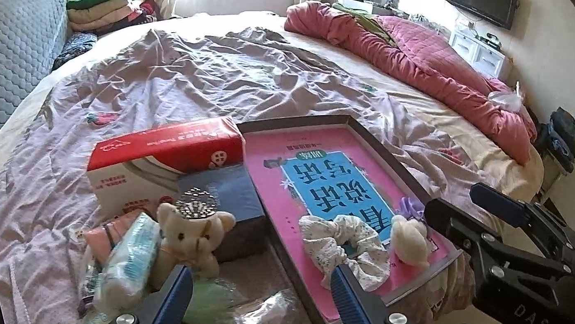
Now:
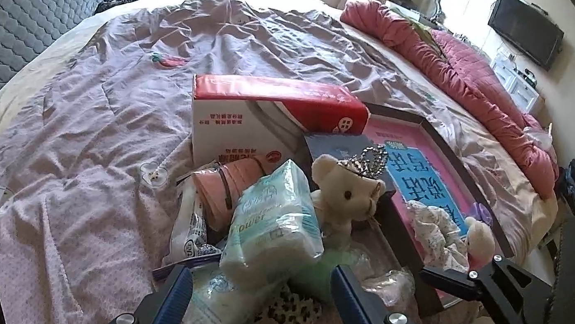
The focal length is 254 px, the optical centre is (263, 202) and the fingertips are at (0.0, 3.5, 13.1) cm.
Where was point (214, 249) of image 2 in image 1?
[94, 291]
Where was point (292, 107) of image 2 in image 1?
[162, 157]
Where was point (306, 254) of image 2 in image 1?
[125, 294]
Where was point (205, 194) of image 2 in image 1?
[94, 248]
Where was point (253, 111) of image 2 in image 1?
[131, 169]
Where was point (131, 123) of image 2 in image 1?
[67, 189]
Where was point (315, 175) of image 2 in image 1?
[160, 222]
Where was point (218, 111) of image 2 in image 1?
[106, 176]
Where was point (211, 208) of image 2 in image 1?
[99, 258]
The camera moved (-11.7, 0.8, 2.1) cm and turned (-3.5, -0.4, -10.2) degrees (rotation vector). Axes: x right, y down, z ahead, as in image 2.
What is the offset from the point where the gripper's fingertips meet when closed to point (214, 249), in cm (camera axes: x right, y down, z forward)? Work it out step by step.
Match in image 1: (94, 291)
Lens distortion: too large to triangulate
Depth ≈ 16.1 cm
Right of the camera = (x - centre x) × depth / focal length = (214 - 263) × 16.1 / 254 = -3.1 cm
Down from the camera = (y - centre y) × depth / focal length = (249 - 202) × 16.1 / 254 = 3.0 cm
Offset = (right, down, depth) - fingertips = (-3.1, 3.0, 16.1) - (0.0, 3.5, 13.1) = (-3.1, -0.5, 3.0) cm
Is that point where the fingertips would close? no
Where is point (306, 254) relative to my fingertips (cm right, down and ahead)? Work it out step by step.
Match in image 1: (125, 294)
Lens distortion: too large to triangulate
Depth ≈ 11.9 cm
Right of the camera = (x - centre x) × depth / focal length = (306 - 263) × 11.9 / 254 = 2.0 cm
Down from the camera = (y - centre y) × depth / focal length = (254 - 202) × 11.9 / 254 = 2.4 cm
Offset = (right, down, depth) - fingertips = (2.0, 2.4, 11.9) - (0.0, 3.5, 13.1) = (2.0, -1.1, -1.2) cm
Is that point where the fingertips would close? maybe
